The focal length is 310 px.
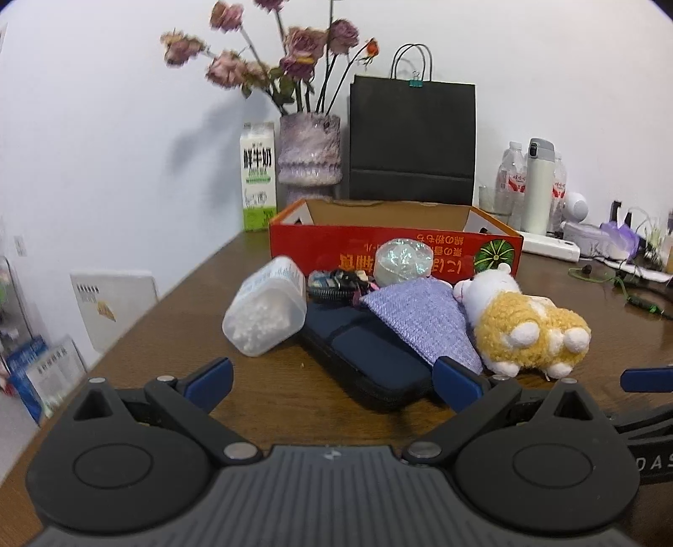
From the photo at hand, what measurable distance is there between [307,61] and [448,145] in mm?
313

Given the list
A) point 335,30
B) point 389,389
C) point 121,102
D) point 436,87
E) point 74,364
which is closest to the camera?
point 389,389

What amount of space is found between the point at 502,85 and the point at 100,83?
112.8 cm

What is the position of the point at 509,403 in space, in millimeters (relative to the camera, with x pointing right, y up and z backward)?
(53, -37, -79)

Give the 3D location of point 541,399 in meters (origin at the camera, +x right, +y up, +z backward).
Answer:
(0.068, -0.038, -0.081)

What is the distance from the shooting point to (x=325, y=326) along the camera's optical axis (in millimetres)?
240

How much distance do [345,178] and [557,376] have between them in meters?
0.581

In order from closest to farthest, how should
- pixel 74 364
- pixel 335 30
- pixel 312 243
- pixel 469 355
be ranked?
pixel 469 355 → pixel 312 243 → pixel 335 30 → pixel 74 364

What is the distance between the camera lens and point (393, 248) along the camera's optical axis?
324 millimetres

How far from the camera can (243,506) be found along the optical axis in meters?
0.041

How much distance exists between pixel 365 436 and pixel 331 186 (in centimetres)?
53.1

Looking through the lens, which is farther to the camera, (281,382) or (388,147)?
(388,147)

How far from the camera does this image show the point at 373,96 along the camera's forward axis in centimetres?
54.2

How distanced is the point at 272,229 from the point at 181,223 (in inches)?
20.52

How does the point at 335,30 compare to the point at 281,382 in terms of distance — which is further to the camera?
the point at 335,30

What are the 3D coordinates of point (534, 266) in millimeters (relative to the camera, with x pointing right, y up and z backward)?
(342, 25, -460)

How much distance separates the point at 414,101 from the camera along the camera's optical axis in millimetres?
540

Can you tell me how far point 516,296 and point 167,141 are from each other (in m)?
0.838

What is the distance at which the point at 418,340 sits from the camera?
0.632 ft

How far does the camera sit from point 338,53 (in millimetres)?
458

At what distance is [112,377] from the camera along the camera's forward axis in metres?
0.208

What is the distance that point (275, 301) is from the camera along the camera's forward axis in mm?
242

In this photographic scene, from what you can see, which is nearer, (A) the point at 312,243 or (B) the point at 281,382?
(B) the point at 281,382
